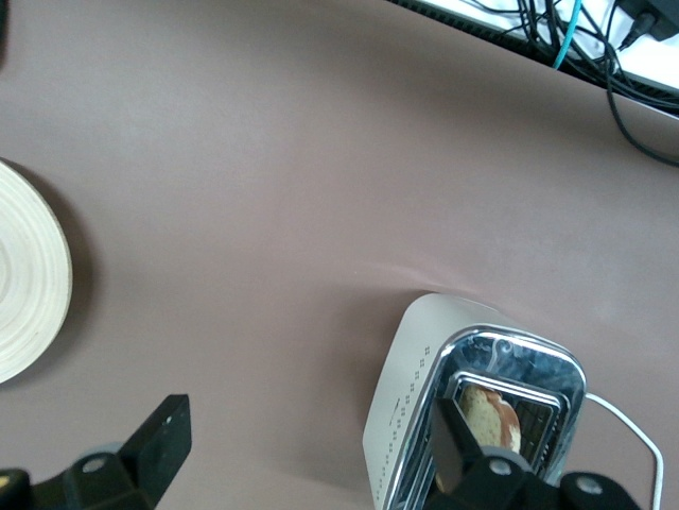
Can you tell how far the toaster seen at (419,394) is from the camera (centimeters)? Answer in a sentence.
The estimated depth of the toaster seen at (419,394) from the camera is 38.1 centimeters.
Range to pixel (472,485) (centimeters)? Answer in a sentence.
Seen from the camera, pixel (472,485) lies at a depth of 9.8 centimeters.
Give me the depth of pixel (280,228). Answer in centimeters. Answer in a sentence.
The depth of pixel (280,228) is 52.2 centimeters.
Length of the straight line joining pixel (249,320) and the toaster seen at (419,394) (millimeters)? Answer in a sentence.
The toaster seen at (419,394) lies at a distance from pixel (249,320) of about 248 millimeters.
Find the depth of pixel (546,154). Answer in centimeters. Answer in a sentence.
Relative to the camera, pixel (546,154) sits at a depth of 53.5 centimeters.
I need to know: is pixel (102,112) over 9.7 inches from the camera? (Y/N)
Y
